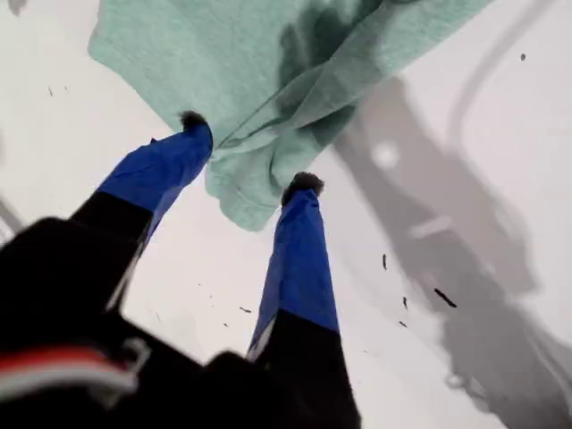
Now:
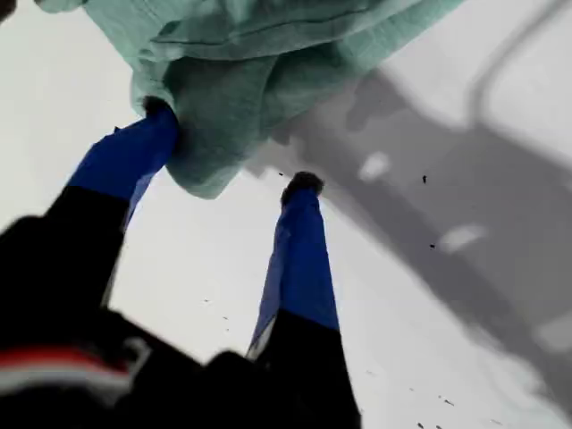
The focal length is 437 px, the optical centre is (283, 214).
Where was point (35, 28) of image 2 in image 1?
[132, 103]
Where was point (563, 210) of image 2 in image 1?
[381, 192]
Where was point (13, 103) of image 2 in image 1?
[108, 144]
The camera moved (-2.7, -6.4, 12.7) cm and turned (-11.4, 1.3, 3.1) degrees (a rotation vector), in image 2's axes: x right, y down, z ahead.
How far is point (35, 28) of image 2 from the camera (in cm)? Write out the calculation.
Match in image 1: (132, 103)
Lens distortion: small
Without the rotation = (132, 103) rotated by (11.4, -1.3, -3.1) degrees = (100, 12)
Parallax in x = 100 − 35 = 65 px
Pixels from centre = 100 − 283 = -183 px
Depth = (focal length × move right − pixels from centre × move ahead) ÷ parallax = (437 × (-2.7) − (-183) × 12.7) ÷ 65 = (-1179.9 − (-2324.1)) ÷ 65 = 1144.2 ÷ 65 = 17.6 cm
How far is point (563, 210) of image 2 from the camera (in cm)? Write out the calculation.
Match in image 1: (381, 192)
Lens distortion: small
Without the rotation = (381, 192) rotated by (11.4, -1.3, -3.1) degrees = (370, 98)
Parallax in x = 370 − 563 = -193 px
Pixels from centre = 370 − 283 = 87 px
Depth = (focal length × move right − pixels from centre × move ahead) ÷ parallax = (437 × (-2.7) − 87 × 12.7) ÷ (-193) = (-1179.9 − 1104.9) ÷ (-193) = -2284.8 ÷ (-193) = 11.8 cm
